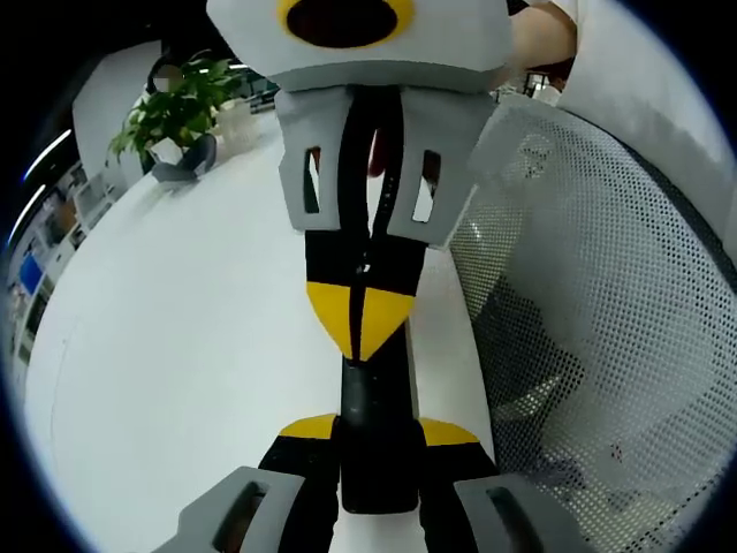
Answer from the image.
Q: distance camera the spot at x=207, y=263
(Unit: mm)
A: 199 millimeters from the camera.
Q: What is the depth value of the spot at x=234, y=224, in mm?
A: 239 millimeters, roughly.
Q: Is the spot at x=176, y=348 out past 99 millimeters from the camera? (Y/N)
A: Y.
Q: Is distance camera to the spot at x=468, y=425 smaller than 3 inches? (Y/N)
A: N.
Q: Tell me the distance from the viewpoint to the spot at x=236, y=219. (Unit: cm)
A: The spot at x=236, y=219 sits about 24.4 centimeters away.
